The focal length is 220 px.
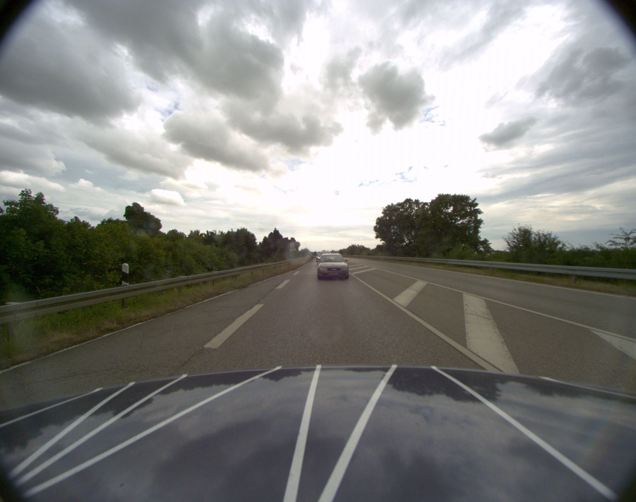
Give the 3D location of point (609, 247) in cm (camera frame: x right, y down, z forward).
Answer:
(1285, -25, 990)

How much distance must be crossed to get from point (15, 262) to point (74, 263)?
2.03m

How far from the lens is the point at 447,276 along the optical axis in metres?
13.1

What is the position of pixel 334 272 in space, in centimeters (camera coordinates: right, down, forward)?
(84, 105, 1204)

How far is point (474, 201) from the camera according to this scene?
25.1 m

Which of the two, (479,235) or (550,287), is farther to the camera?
(479,235)

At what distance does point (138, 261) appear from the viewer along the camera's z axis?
619 inches

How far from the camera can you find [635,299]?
21.2 feet

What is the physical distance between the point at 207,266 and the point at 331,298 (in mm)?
21797

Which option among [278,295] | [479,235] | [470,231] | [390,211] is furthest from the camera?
[390,211]

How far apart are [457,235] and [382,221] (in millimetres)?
12187

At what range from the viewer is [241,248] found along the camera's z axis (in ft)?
167

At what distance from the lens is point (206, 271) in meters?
23.1

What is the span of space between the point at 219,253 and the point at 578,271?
3303 centimetres

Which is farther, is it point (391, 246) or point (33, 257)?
point (391, 246)

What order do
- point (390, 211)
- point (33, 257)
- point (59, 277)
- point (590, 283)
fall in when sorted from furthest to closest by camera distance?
1. point (390, 211)
2. point (59, 277)
3. point (33, 257)
4. point (590, 283)

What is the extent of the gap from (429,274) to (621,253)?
7452 mm

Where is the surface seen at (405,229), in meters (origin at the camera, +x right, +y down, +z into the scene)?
(12.62, -3.50, 32.82)

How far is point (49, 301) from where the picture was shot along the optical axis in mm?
11364

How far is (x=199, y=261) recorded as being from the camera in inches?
963

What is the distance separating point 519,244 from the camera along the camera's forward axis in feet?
41.6

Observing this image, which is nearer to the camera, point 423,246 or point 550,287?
point 550,287

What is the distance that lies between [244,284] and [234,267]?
921 inches
